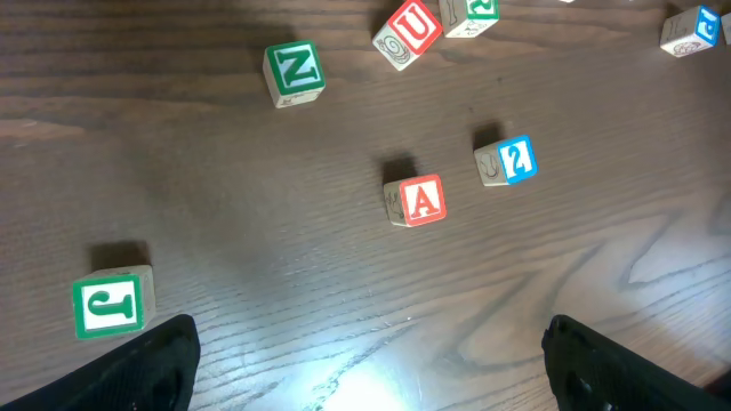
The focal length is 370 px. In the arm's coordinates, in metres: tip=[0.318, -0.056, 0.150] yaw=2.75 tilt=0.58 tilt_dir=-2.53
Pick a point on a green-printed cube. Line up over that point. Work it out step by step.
Green-printed cube: at (460, 26)
Spot straight below the gripper: (286, 262)
Error right in the image ≈ 0.117 m
Error up in the image ≈ 0.167 m
Image right, in the arm's axes = (cos(yaw), sin(yaw)) = (cos(2.75), sin(2.75)) = (-0.924, 0.382)
Image up, in the arm's axes = (-sin(yaw), cos(yaw)) = (-0.382, -0.924)
Move = error right · image right + error up · image up = 0.117 · (-0.924, 0.382) + 0.167 · (-0.382, -0.924) = (-0.172, -0.110) m
New position = tip + move = (0.318, -0.056) + (-0.172, -0.110) = (0.146, -0.166) m
Length of the move = √((-0.172)² + (-0.110)²) = 0.204 m
Lined up already (within 0.02 m)? 0.204 ≥ 0.02, so no
